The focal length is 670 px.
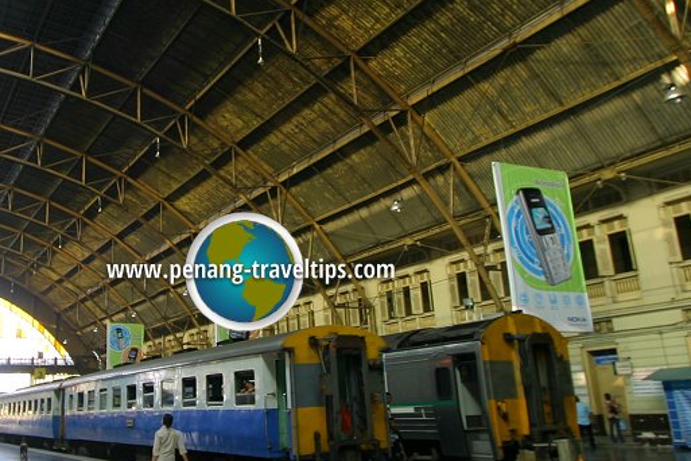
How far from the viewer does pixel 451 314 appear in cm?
2876

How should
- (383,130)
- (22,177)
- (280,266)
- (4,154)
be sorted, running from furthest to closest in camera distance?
(22,177) → (4,154) → (383,130) → (280,266)

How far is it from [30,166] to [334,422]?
25651 mm

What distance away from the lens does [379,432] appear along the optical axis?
13.4 m

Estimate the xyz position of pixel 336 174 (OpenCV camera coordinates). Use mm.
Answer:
(-540, -2284, 27415)

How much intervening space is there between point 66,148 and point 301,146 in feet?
36.4

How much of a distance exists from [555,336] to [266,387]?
6349 mm

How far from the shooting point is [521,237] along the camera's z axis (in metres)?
15.1

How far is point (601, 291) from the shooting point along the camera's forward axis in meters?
24.4

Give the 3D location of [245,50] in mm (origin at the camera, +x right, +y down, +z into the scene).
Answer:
(-3296, -5807, 21267)

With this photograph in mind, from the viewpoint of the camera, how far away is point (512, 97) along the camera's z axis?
69.7 feet

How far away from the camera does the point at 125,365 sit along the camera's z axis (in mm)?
20151

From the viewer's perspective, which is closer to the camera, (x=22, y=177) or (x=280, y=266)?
(x=280, y=266)

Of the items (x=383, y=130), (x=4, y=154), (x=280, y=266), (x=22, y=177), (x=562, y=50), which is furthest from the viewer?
(x=22, y=177)

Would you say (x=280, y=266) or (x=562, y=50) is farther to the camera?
(x=562, y=50)

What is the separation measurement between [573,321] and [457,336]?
94.6 inches

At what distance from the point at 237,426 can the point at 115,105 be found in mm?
17387

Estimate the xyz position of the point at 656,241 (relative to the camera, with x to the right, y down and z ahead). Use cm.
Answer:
(953, 32, 2291)

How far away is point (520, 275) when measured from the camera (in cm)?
1456

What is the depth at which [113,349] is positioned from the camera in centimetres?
3063

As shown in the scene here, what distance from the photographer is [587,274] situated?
25.1m

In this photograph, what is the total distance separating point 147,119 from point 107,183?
347 inches
